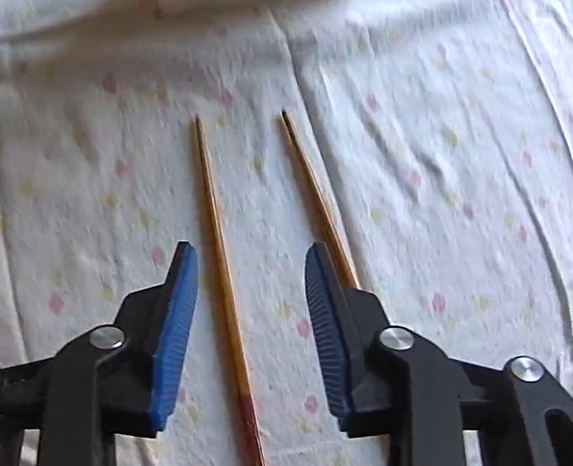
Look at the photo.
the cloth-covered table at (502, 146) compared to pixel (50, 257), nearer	pixel (50, 257)
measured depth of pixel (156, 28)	22.1 centimeters
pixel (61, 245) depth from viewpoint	20.5 centimeters
